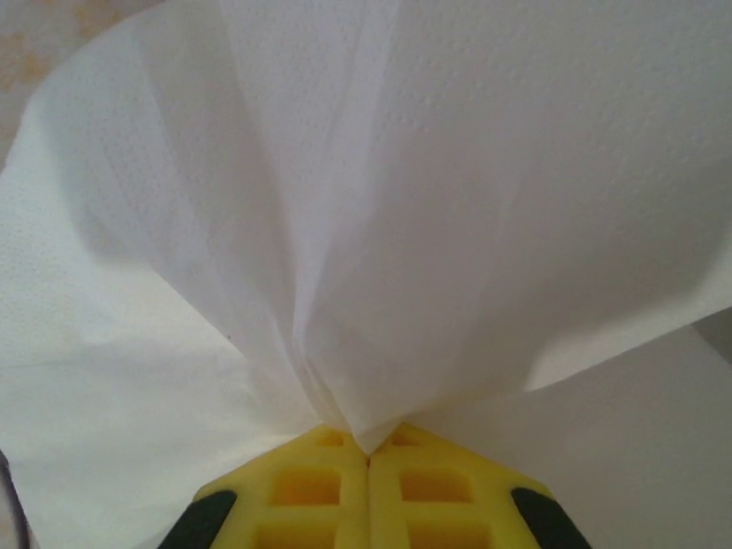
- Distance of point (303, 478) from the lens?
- Approximately 0.071 m.
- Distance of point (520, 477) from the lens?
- Approximately 0.067 m.
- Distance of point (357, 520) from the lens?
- Approximately 0.057 m.
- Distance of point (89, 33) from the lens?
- Approximately 0.462 m.
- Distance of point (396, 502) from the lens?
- Approximately 0.061 m.
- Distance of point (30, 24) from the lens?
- Approximately 0.450 m.
